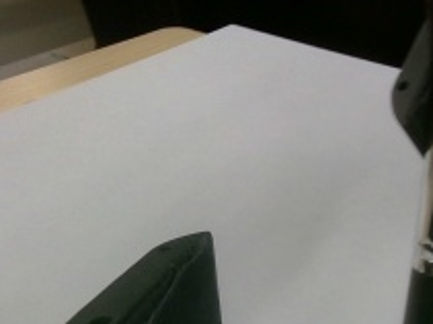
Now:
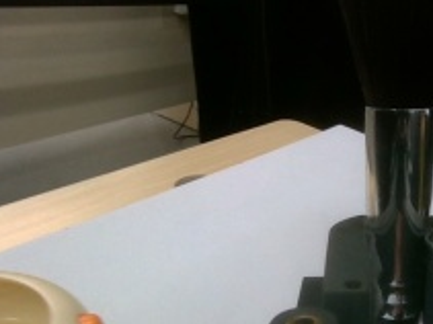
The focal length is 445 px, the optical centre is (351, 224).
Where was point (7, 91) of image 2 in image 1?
out of view
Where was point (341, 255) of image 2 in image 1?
on the gripper
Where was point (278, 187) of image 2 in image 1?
[143, 99]
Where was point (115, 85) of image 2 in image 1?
out of view
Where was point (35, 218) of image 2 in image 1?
out of view
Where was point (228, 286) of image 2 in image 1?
[60, 219]
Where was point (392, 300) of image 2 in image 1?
moved
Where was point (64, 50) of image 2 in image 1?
out of view
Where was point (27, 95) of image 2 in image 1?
out of view
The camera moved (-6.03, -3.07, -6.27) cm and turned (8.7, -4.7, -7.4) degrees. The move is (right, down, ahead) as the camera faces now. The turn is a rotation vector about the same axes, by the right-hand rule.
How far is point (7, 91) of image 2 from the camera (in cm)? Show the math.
Same point in image 1: out of view, so can't triangulate
Depth by eye ≈ 124.1 cm
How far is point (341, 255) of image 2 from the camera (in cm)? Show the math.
Same point in image 1: it moves with the camera, so can't triangulate
Depth by eye ≈ 8.7 cm
